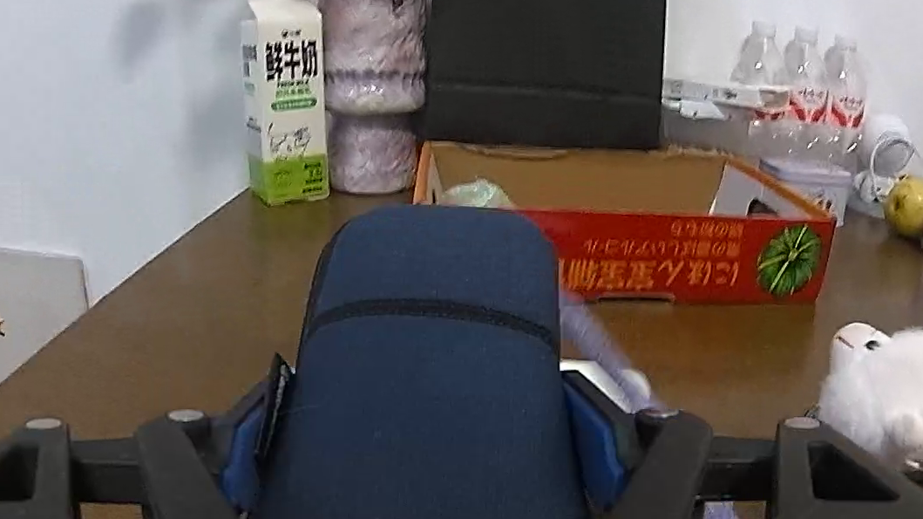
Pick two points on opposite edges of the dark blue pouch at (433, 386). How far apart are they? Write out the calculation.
True size ≈ 5.7 cm
Edge pixels: (284, 396), (562, 378)
Size in the image = √((562 - 284)² + (396 - 378)²) = 279 px
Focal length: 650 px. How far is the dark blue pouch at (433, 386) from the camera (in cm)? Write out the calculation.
Depth = focal length × true size / size in the image = 650 × 5.7 / 279 = 13.3 cm
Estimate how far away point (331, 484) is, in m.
0.108
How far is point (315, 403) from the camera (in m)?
0.123
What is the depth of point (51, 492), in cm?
7.2
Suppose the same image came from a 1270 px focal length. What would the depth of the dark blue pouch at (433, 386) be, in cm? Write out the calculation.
Depth = focal length × true size / size in the image = 1270 × 5.7 / 279 = 25.9 cm
